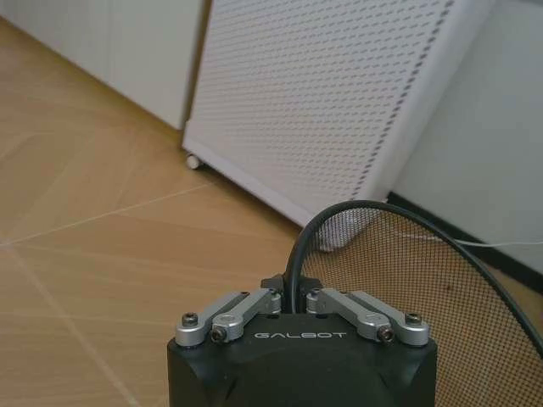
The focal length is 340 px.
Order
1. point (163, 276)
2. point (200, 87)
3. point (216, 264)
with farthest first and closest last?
1. point (200, 87)
2. point (216, 264)
3. point (163, 276)

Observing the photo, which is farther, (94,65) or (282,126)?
(94,65)

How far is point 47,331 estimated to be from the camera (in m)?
0.491

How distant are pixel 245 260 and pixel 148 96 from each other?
681 mm

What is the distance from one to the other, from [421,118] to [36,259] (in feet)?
2.692

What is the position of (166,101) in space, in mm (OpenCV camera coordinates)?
(-330, -337, 1045)

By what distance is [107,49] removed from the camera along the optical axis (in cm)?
114.3

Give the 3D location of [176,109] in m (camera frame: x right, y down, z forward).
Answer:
(-0.294, -0.305, 1.029)

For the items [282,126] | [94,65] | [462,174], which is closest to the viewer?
[282,126]

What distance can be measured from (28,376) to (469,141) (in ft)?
3.917

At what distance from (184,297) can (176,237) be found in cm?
17.3

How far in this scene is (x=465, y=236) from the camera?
1.112 meters

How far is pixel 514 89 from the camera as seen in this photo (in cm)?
93.8

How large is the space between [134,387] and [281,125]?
1.956ft

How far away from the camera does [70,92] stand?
124.9 centimetres

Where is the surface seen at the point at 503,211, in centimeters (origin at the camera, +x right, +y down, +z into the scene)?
(72.3, 0.9, 103.6)

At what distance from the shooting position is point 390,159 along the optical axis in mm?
710

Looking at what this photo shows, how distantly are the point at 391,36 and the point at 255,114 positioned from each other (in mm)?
350

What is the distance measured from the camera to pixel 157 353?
0.515 meters

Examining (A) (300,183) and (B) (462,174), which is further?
(B) (462,174)

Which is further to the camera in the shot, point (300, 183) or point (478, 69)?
point (478, 69)

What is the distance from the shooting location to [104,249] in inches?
25.90

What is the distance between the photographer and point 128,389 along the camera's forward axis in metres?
0.459
